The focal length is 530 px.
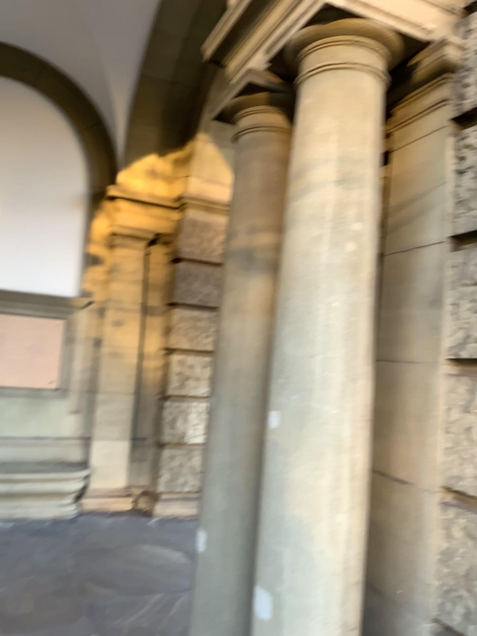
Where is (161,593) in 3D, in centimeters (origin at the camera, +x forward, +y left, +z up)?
(376, 54, -199)

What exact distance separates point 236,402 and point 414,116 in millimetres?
1578

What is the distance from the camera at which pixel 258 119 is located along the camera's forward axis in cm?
276

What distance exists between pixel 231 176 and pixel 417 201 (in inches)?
38.4

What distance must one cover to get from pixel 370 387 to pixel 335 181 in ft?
2.65

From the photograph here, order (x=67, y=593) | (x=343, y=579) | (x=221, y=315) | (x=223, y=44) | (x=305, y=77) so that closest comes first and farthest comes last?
(x=343, y=579)
(x=305, y=77)
(x=221, y=315)
(x=223, y=44)
(x=67, y=593)

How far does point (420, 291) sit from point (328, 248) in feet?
1.85

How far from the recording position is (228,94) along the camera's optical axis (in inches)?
115

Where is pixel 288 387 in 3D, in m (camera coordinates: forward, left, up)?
(2.07, -0.20, -0.30)

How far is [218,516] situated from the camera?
2.56 meters

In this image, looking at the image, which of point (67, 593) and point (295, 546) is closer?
point (295, 546)

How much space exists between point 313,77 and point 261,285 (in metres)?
0.97

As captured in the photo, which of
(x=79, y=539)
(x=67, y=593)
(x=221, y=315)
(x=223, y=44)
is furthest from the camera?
(x=79, y=539)

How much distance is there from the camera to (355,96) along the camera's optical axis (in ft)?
6.87

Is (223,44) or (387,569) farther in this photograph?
(223,44)

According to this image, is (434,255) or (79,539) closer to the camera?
(434,255)

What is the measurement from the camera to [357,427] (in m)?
1.98

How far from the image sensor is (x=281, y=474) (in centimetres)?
203

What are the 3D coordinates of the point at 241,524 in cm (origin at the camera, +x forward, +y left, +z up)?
(253, -2, -101)

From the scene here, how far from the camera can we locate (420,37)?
2.15 metres

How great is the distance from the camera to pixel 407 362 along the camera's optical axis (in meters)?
2.35

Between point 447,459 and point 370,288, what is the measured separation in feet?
2.43

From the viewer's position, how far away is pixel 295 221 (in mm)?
2137
